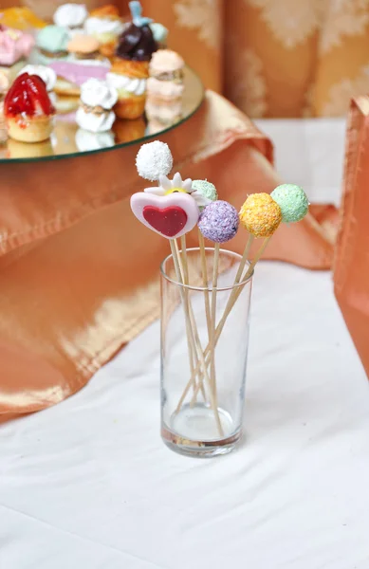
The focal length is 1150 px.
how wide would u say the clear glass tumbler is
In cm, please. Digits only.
6.4
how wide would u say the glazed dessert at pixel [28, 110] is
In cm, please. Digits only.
4.3
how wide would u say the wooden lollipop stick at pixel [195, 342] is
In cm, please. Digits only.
0.4
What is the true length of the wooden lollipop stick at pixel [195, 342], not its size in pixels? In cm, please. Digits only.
14.5
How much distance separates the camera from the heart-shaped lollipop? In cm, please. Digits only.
75.2
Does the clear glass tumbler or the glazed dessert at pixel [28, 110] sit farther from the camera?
glazed dessert
